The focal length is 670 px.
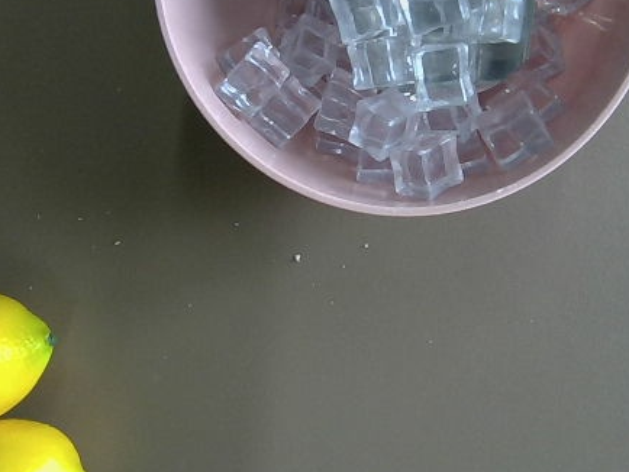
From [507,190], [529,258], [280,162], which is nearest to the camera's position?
[507,190]

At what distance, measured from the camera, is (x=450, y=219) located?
13.83 inches

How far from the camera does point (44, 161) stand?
363mm

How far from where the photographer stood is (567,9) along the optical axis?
0.968 feet

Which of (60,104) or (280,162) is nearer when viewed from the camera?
(280,162)

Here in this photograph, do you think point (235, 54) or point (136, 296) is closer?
point (235, 54)

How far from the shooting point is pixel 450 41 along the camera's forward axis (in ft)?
0.86

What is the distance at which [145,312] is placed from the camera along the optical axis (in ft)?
1.19

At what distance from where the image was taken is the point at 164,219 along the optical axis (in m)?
0.36

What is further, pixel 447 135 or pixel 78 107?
pixel 78 107

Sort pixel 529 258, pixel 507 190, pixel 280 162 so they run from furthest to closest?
pixel 529 258
pixel 280 162
pixel 507 190

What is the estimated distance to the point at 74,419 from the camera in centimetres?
36.8

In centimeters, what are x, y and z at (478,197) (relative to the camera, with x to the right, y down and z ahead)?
(6.3, -1.5, 25.6)

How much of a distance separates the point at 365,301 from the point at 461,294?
50mm

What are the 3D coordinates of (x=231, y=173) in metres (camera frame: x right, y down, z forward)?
(-0.044, -0.034, 0.357)

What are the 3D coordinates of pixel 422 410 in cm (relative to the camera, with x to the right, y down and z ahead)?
(5.7, 9.2, 35.6)

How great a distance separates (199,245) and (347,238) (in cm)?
7.9

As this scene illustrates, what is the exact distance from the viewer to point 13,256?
0.37 metres

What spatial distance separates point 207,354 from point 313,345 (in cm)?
5.7

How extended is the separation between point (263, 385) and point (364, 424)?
0.189 feet

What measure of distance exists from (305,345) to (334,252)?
0.05 meters

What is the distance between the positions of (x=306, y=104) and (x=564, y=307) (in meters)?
0.17

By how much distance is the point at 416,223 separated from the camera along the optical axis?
1.158 ft
